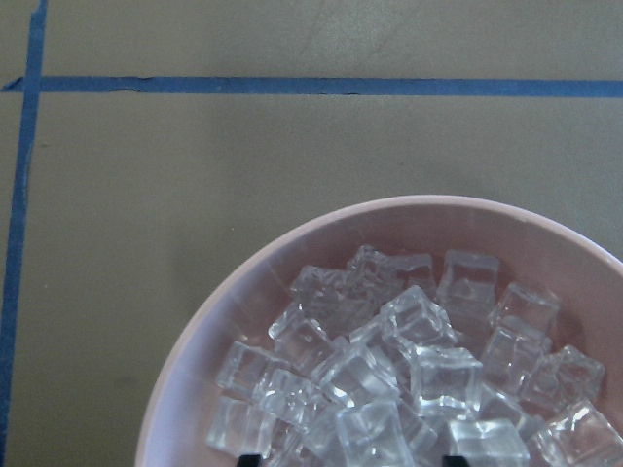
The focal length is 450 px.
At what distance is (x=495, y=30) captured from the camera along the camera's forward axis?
266 millimetres

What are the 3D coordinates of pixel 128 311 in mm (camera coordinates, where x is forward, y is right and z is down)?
(258, -106, 46)

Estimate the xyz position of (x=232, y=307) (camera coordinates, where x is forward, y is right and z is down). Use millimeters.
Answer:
(171, -31, 29)

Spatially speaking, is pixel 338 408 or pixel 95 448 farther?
pixel 95 448

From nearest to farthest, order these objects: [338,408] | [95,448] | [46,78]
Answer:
[338,408]
[95,448]
[46,78]

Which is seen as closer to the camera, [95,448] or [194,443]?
[194,443]

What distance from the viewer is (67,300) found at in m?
0.260

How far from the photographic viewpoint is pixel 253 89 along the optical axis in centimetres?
26.7

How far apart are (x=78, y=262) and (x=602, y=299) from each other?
0.263 m

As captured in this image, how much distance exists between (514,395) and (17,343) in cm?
26.5

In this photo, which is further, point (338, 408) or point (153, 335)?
point (153, 335)

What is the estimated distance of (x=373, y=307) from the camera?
0.682 feet

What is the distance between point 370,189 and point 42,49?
0.218 m

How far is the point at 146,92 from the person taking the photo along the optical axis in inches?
10.61

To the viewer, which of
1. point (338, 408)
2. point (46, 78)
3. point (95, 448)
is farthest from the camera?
point (46, 78)

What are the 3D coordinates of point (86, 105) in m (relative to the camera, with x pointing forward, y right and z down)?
(0.270, -0.136, -0.076)

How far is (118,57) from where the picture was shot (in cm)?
27.2

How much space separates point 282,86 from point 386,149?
72 millimetres

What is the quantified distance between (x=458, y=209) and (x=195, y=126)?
6.72 inches

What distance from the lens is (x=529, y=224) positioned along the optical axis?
15.7cm

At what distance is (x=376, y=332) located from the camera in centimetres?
19.9

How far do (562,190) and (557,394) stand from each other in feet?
0.387

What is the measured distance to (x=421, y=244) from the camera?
0.202m
